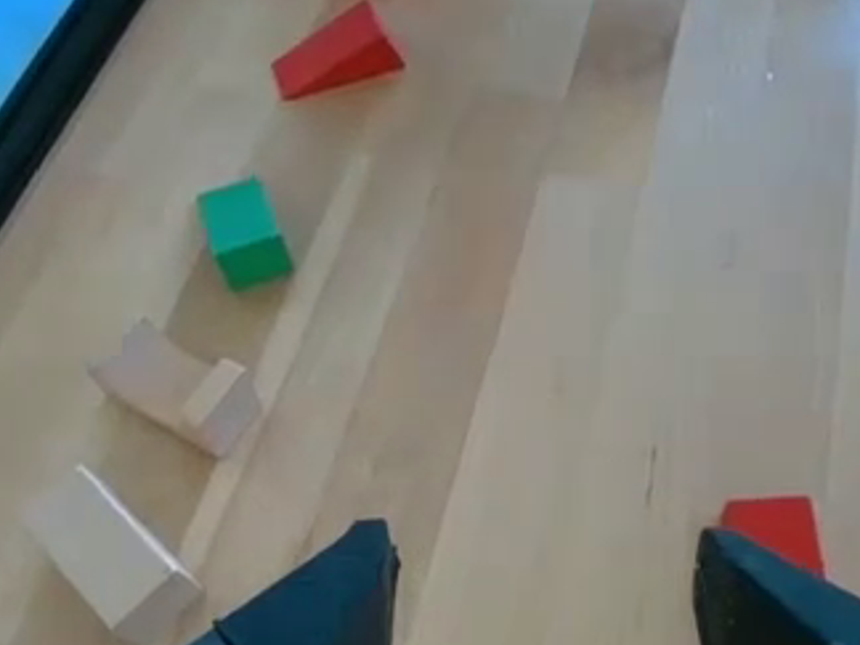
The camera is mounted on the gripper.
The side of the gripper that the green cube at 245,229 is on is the left.
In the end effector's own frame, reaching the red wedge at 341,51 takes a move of 7.8 cm left, 8.2 cm up and 38.0 cm forward.
